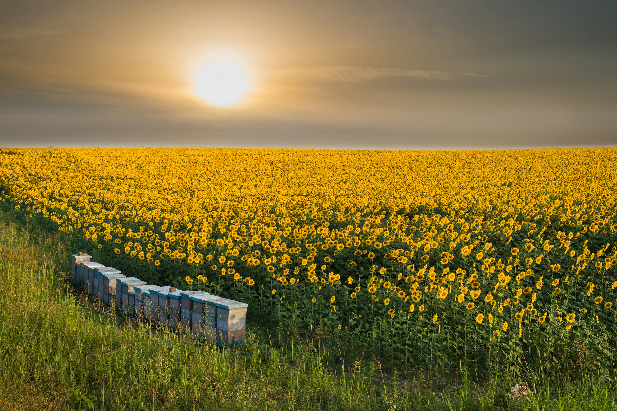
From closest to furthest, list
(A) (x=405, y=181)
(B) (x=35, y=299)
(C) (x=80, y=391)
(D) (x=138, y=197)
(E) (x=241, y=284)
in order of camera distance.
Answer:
1. (C) (x=80, y=391)
2. (B) (x=35, y=299)
3. (E) (x=241, y=284)
4. (D) (x=138, y=197)
5. (A) (x=405, y=181)

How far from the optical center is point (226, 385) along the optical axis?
4.46m

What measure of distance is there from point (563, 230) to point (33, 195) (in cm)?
1724

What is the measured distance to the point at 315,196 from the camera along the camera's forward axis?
15.5 meters

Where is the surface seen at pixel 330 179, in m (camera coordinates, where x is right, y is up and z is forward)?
(1.11, 1.30, 22.05)

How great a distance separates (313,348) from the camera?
18.5ft

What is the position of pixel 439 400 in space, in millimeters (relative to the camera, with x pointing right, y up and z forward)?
(1325, -1974, 4406)

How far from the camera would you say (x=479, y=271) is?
7.98 meters

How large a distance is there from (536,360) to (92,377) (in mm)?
5158

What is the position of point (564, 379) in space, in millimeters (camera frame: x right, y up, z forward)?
(2955, -2003, 5020)

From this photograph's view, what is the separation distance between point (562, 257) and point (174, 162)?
27.7 m

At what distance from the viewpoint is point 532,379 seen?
199 inches

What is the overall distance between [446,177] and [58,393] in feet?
67.3

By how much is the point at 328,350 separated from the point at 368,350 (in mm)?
708

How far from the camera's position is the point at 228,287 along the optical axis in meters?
7.94

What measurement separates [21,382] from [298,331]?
3.33 meters

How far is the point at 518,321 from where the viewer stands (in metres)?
5.84

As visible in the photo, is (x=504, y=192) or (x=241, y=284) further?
(x=504, y=192)

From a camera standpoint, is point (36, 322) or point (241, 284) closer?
point (36, 322)

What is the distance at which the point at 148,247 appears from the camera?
8.87 m

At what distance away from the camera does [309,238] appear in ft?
30.2

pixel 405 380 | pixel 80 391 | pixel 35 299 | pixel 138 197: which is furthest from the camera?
pixel 138 197

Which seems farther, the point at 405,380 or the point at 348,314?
the point at 348,314
